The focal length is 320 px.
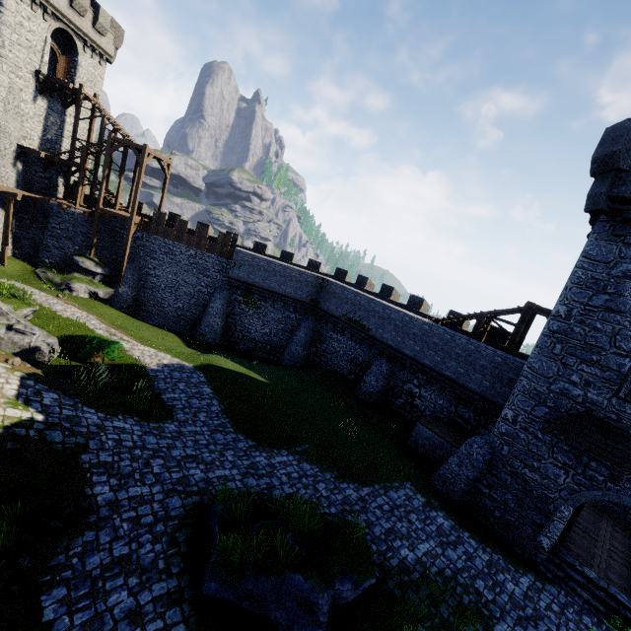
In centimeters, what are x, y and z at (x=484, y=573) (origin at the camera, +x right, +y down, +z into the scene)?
(605, 923, 1130)

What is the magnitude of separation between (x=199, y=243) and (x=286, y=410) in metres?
18.0

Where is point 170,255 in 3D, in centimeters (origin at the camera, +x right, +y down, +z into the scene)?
(-1306, -536, 2834)

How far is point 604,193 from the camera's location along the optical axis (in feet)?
38.9

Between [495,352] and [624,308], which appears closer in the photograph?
[624,308]

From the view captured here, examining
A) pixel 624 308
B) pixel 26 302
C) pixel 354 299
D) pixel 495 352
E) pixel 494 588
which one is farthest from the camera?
pixel 354 299

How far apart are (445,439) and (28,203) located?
36.5m

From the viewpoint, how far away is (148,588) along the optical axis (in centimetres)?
746

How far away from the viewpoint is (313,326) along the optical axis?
28031 mm

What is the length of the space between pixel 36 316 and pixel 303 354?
59.3ft

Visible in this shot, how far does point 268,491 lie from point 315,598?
453cm

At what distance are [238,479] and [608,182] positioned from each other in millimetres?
17527

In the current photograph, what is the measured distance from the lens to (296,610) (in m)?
7.27

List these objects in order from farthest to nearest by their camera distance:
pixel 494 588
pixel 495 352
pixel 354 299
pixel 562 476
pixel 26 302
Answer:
pixel 354 299 → pixel 495 352 → pixel 26 302 → pixel 562 476 → pixel 494 588

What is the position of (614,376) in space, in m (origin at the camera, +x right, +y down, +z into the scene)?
(11.08, 2.25, 11.69)

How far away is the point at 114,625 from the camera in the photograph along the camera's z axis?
6.73m

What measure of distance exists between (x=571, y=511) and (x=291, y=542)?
11.3 metres

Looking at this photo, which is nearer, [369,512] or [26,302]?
[369,512]

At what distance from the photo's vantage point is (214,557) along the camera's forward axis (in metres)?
7.97

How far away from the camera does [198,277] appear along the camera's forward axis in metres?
28.6

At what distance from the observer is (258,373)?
71.2ft

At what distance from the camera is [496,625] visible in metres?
9.71

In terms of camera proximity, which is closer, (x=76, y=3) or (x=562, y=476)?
(x=562, y=476)
